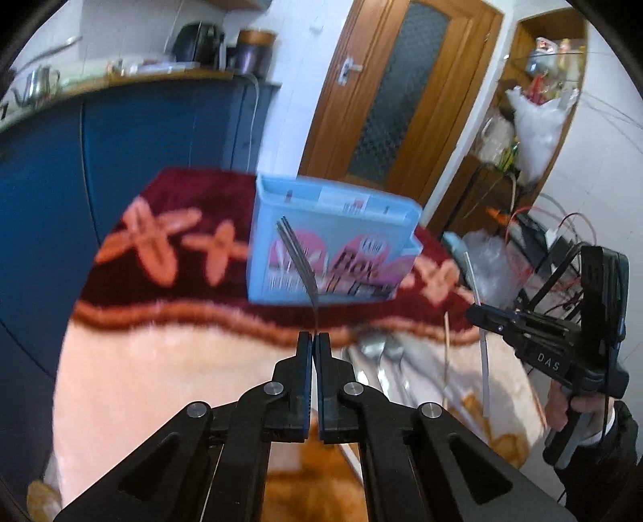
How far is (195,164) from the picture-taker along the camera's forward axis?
85.2 centimetres

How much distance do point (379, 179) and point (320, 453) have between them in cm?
152.8

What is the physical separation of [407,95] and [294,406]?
1540 mm

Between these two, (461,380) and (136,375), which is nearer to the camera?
(136,375)

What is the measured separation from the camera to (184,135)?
0.688 m

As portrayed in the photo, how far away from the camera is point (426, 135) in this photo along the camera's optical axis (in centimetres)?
120.2

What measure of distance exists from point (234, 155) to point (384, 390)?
4.255 ft

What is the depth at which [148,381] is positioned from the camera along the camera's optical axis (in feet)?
0.499

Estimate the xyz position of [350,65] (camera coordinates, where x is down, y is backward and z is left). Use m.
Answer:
(-1.123, -0.969, -0.185)

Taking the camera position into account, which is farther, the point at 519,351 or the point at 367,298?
the point at 367,298

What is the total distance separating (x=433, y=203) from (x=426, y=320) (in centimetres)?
139.5

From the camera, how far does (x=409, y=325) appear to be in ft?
0.924

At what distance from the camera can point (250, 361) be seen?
7.77 inches

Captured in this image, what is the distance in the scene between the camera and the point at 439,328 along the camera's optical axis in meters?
0.292

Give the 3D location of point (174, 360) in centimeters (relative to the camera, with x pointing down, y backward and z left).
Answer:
(7.1, -17.4, 11.8)

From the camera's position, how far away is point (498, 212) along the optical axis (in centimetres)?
53.2

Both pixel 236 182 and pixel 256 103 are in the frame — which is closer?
pixel 236 182

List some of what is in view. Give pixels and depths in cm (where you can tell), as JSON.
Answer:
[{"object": "table", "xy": [161, 361], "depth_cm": 16.8}, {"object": "metal fork", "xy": [299, 261], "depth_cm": 10.8}, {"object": "wooden door", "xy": [398, 88], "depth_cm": 104.3}, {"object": "chopstick", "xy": [476, 293]}, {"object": "blue utensil box", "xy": [334, 241], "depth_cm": 22.0}]
